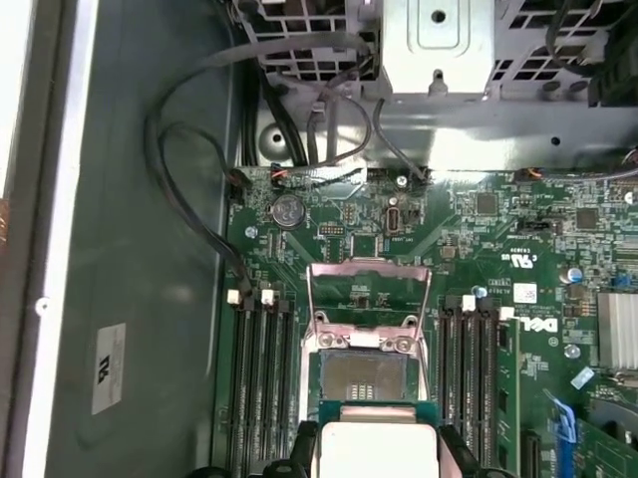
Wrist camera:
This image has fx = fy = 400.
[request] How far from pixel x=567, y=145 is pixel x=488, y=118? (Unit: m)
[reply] Around 0.053 m.
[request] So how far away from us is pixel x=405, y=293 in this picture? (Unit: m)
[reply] Around 0.242 m.
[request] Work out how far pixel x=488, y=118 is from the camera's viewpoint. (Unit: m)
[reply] Around 0.266 m.
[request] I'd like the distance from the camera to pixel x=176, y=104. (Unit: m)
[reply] Around 0.184 m.
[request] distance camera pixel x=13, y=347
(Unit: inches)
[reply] Around 4.1 in.
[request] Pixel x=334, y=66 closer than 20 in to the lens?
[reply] Yes.
